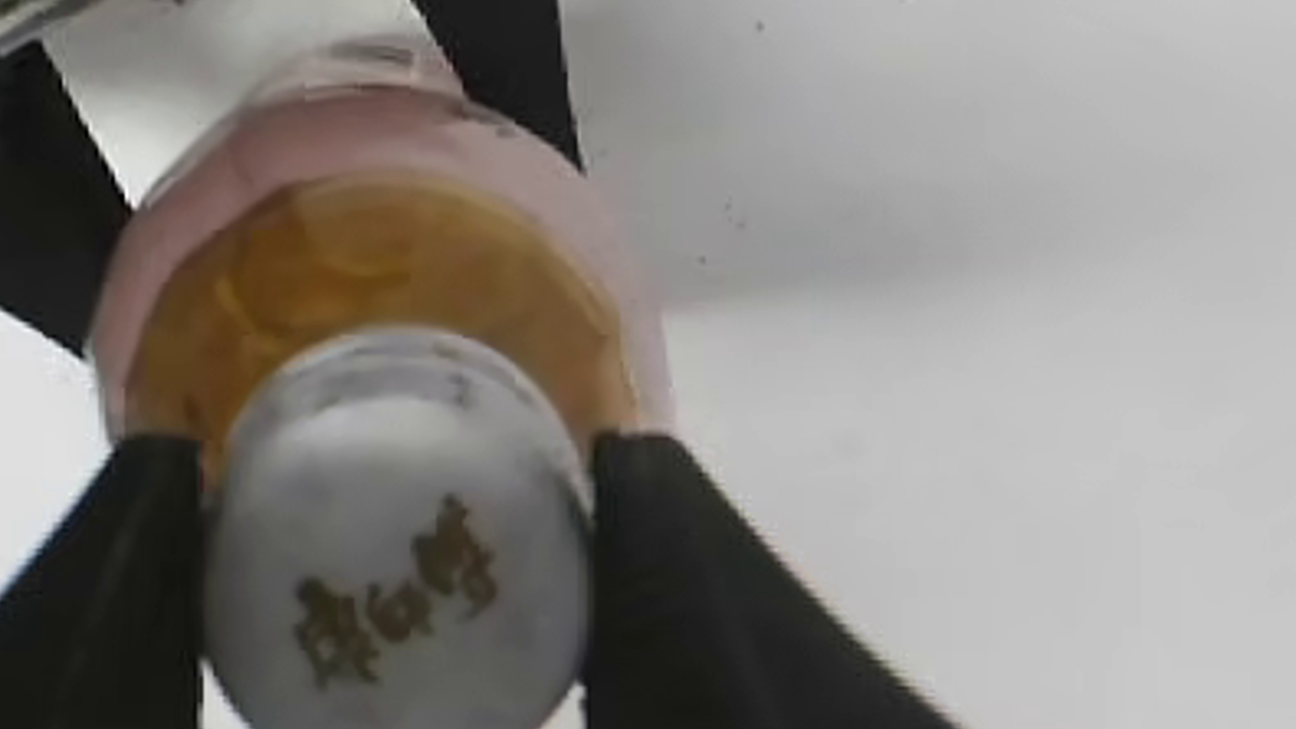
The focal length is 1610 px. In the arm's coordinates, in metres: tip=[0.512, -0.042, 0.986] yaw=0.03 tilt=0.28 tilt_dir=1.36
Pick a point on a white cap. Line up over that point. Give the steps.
White cap: pixel (392, 596)
Where the gripper would land: (403, 559)
Gap right in the image ≈ -0.002 m
Gap up in the image ≈ 0.001 m
Image right, in the arm's axes = (cos(yaw), sin(yaw)) = (cos(0.03), sin(0.03)) = (1.000, 0.030)
Image up, in the arm's axes = (-sin(yaw), cos(yaw)) = (-0.030, 1.000)
Move = gap right × image right + gap up × image up = -0.002 × (1.000, 0.030) + 0.001 × (-0.030, 1.000) = (-0.002, 0.001) m
Goal = tip + move = (0.512, -0.042) + (-0.002, 0.001) = (0.510, -0.041) m
Length of the move = √((-0.002)² + 0.001²) = 0.002 m
Lined up to begin with (within 0.02 m)? 0.002 < 0.02, so yes
